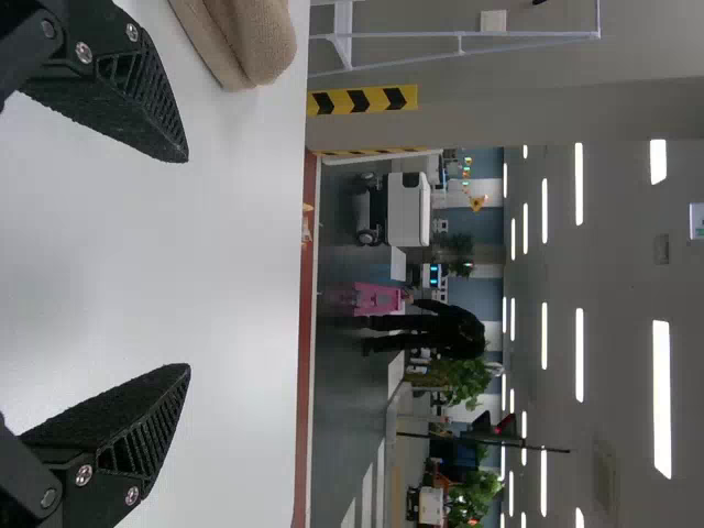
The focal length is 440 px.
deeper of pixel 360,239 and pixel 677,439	pixel 360,239
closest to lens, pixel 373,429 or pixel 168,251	pixel 168,251
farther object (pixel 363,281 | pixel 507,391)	pixel 507,391
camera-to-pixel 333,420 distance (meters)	3.66
